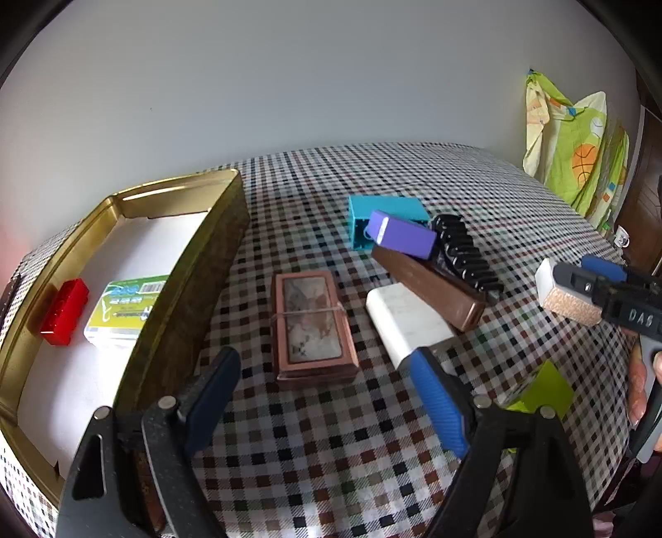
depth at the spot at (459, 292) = 104 mm
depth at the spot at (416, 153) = 382 mm
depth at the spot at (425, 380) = 86 mm
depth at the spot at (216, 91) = 266 mm
